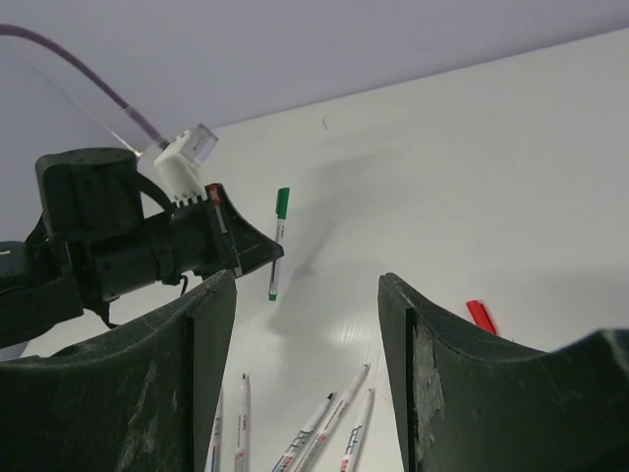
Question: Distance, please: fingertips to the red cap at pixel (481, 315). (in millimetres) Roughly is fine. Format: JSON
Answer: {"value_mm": 258}

